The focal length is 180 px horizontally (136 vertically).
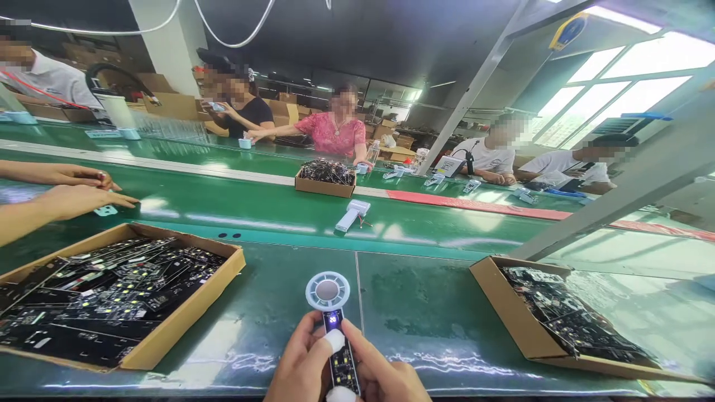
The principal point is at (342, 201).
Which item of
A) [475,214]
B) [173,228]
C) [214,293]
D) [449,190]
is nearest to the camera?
[214,293]

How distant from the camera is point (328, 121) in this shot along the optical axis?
1.134 metres

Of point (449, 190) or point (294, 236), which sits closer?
point (294, 236)

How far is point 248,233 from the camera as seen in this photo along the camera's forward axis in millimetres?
403

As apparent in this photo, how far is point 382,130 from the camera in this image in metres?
3.991

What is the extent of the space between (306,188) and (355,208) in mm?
211

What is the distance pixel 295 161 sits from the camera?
1260mm

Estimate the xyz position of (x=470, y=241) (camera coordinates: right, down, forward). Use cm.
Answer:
(38.5, 16.0, 52.9)

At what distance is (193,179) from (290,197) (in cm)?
34.1

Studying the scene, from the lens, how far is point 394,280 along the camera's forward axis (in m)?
0.350

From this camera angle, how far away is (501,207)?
2.734 ft

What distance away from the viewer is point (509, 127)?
1.081 m

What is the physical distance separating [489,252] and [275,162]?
132.0 cm

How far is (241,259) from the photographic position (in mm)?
298

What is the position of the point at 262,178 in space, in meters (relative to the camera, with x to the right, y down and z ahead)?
(-0.292, -0.114, 0.641)

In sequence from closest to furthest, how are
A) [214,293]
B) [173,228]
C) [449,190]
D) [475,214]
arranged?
[214,293]
[173,228]
[475,214]
[449,190]

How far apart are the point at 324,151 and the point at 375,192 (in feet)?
2.111

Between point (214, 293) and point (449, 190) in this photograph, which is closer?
point (214, 293)

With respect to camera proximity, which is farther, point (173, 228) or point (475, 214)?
point (475, 214)

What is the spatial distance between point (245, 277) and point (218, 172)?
56.1 centimetres

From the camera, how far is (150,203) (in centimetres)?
49.9

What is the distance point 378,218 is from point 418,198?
0.284m

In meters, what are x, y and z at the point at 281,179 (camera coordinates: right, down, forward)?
(-0.226, -0.110, 0.647)
